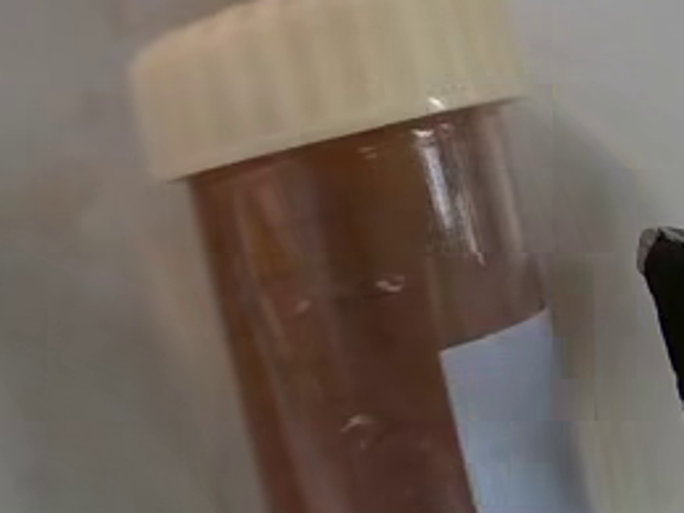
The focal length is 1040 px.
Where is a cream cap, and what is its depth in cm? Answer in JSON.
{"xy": [353, 53], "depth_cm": 8.7}
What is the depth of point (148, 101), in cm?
9.5
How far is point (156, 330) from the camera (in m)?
0.108
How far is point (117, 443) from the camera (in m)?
0.107
